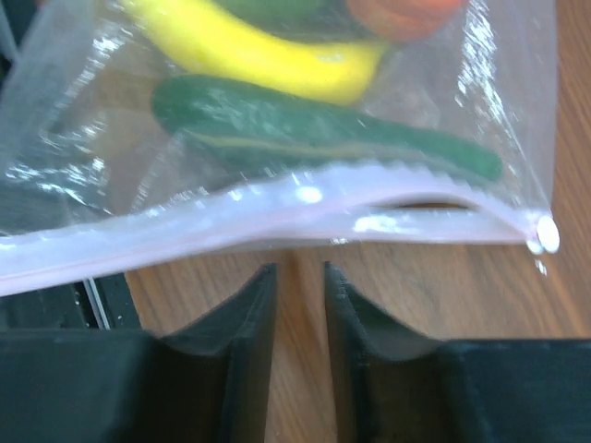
Say the depth of the surface at (112, 202). Tell me briefly.
Looks like 20.1 centimeters.
Say the depth of the green cucumber @ (323, 128). Tell me briefly.
Looks like 19.6 centimeters.
Say the depth of the surface at (450, 252). Tell me briefly.
Looks like 20.8 centimeters.
Say the depth of the surface at (375, 39). Tell me briefly.
Looks like 20.1 centimeters.
Say the depth of the surface at (169, 92). Tell me briefly.
Looks like 19.3 centimeters.
Say the depth of the surface at (280, 111). Tell me briefly.
Looks like 19.0 centimeters.
